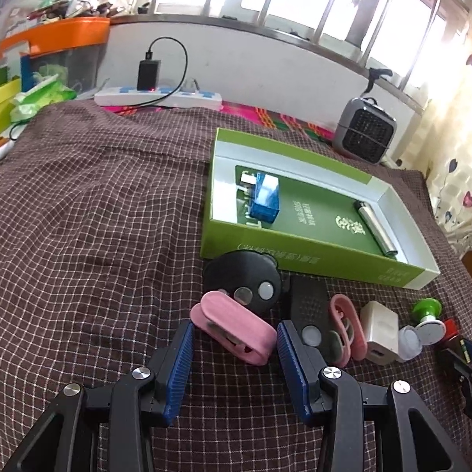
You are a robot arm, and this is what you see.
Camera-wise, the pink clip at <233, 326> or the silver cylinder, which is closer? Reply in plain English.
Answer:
From the camera's viewpoint, the closer of the pink clip at <233, 326> and the silver cylinder is the pink clip.
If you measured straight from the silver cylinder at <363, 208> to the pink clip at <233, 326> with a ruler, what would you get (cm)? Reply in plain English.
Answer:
distance from the silver cylinder at <363, 208> to the pink clip at <233, 326> is roughly 22.1 cm
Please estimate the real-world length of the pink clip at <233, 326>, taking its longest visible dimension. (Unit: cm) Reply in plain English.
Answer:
Measured end to end, the pink clip at <233, 326> is approximately 4.5 cm.
